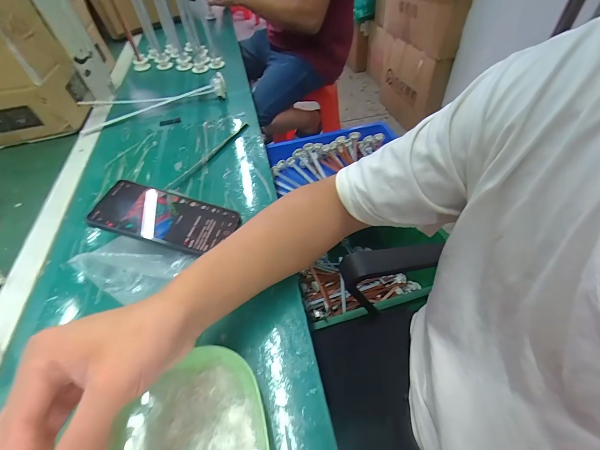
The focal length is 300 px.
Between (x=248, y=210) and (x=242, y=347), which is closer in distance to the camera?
(x=242, y=347)

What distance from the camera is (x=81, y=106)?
62.1 cm

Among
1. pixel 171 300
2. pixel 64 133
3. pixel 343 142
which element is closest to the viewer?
pixel 171 300

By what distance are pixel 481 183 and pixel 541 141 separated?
49mm

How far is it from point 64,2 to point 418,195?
726 millimetres

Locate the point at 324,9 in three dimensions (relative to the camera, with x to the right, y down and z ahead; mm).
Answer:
(93, -813, 1111)

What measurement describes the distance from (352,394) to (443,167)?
0.50m

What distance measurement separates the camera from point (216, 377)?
254mm

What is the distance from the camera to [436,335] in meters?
0.37

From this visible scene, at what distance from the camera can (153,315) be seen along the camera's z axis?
0.19m

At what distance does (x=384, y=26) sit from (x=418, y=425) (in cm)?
270.5

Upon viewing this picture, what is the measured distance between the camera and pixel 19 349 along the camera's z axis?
303 millimetres

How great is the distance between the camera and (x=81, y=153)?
0.54 metres

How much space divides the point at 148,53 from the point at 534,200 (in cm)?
101.2

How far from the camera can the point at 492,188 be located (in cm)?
24.1

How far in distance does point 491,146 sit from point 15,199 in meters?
0.66

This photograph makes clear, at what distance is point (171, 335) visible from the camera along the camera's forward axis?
192mm

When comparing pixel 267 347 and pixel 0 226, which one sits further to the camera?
pixel 0 226

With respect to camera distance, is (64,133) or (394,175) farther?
(64,133)

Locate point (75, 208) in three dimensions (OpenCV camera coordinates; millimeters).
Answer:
(-331, -24, 435)

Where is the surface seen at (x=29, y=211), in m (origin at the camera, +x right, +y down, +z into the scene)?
(-0.423, -0.021, 0.462)

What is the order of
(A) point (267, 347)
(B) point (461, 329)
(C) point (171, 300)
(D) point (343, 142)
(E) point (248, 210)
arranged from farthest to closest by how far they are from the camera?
(D) point (343, 142) > (E) point (248, 210) > (B) point (461, 329) > (A) point (267, 347) > (C) point (171, 300)

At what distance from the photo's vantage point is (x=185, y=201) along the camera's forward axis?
15.20 inches
